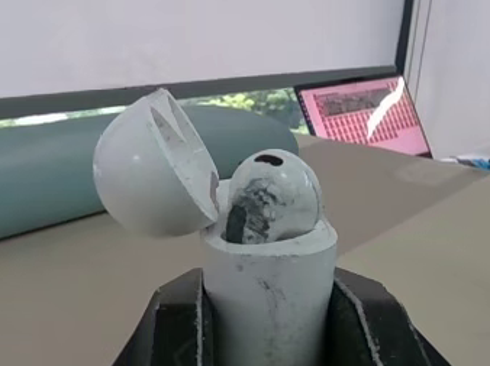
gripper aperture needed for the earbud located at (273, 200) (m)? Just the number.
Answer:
0.013
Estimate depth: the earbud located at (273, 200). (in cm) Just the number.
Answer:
8.1
